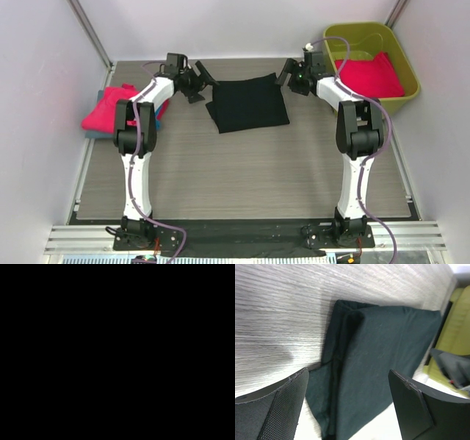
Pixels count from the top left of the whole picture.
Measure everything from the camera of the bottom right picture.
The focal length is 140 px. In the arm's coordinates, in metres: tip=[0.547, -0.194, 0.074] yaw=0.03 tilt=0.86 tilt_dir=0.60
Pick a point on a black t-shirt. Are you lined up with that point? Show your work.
Black t-shirt: pixel (382, 359)
Where the gripper would land if lowered vertically: (322, 355)
Error right in the picture ≈ 0.095 m
Error up in the picture ≈ -0.033 m
Picture right, in the arm's axes = (cos(yaw), sin(yaw)) = (cos(0.03), sin(0.03)) = (1.000, 0.030)
Picture up, in the arm's axes = (-sin(yaw), cos(yaw)) = (-0.030, 1.000)
Move = error right × picture right + error up × picture up = 0.095 × (1.000, 0.030) + (-0.033) × (-0.030, 1.000) = (0.096, -0.030) m
New position = tip + move = (0.547, -0.194) + (0.096, -0.030) = (0.643, -0.224) m
Distance to move = √(0.096² + (-0.030)²) = 0.101 m
Lined up (within 0.02 m)? 0.101 ≥ 0.02, so no
